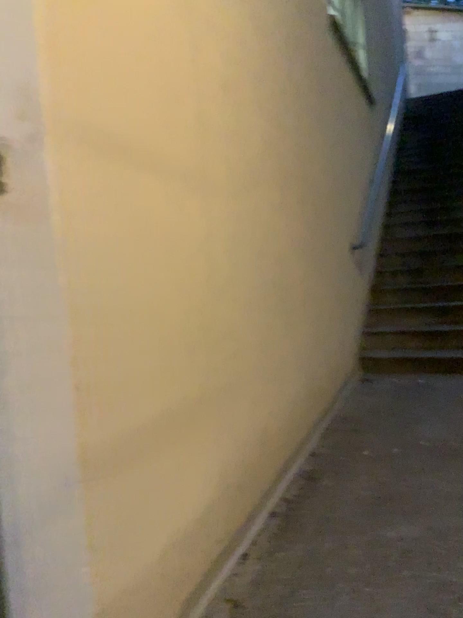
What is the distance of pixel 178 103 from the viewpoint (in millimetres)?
1516

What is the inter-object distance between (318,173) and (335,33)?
1633 mm

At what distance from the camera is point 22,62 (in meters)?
1.05

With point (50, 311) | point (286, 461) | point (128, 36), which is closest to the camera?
point (50, 311)

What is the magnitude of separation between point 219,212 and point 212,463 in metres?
0.81

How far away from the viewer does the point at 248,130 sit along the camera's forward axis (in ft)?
6.74

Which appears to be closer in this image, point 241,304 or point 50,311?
point 50,311

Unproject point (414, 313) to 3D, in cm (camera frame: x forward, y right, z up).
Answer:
(477, 169, -11)

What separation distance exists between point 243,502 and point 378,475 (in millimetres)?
689

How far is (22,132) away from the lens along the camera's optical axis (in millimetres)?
1058

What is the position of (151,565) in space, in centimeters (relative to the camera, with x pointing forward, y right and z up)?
(125, -19, -63)

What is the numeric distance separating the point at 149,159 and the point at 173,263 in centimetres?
28

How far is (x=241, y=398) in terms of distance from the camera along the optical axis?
1.84 m

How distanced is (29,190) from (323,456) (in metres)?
1.91

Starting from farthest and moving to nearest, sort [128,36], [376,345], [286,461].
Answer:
[376,345] → [286,461] → [128,36]

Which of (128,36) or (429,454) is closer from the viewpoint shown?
(128,36)

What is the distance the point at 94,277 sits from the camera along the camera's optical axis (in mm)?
1116

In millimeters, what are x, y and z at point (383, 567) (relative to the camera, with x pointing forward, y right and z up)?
(1567, 462, -800)

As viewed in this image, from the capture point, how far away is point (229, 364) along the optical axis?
1760mm

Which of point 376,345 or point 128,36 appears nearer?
point 128,36

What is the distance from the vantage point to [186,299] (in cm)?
149

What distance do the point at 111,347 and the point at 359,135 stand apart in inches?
165

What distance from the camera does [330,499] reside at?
2.02 metres
